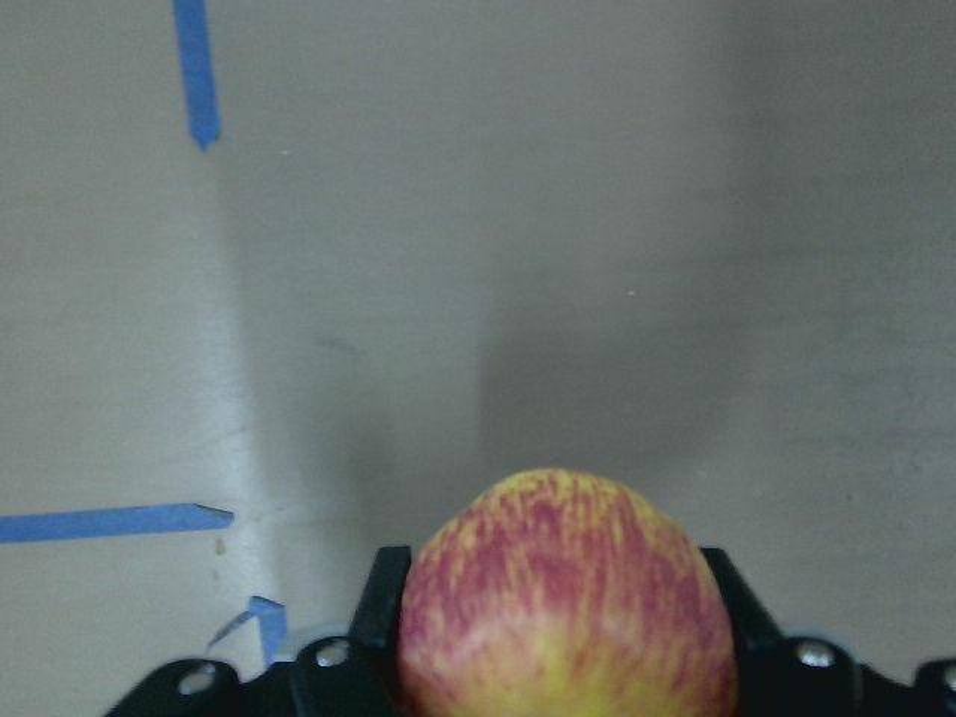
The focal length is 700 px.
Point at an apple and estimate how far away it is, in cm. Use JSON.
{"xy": [562, 598], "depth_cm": 11.0}
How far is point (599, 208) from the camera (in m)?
0.212
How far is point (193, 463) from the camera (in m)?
0.235
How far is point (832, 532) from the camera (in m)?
0.230
